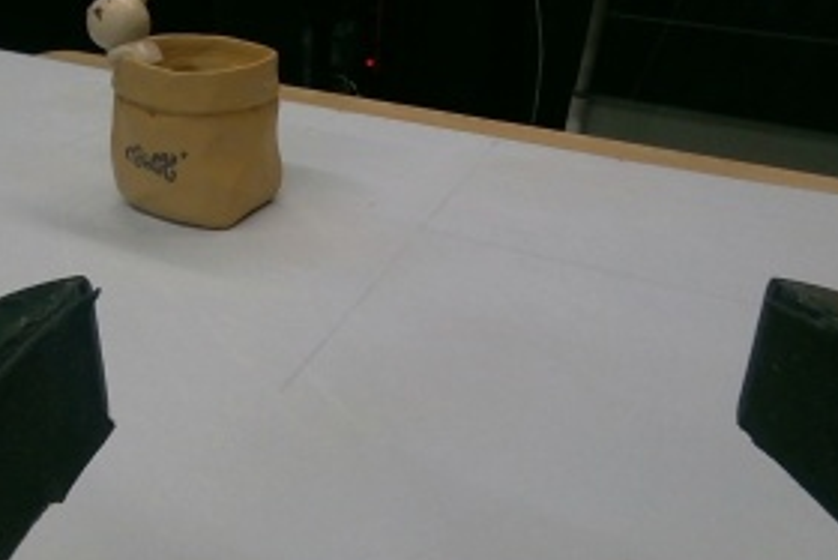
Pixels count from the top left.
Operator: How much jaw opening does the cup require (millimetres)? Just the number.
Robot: 79
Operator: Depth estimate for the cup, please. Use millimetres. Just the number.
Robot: 290
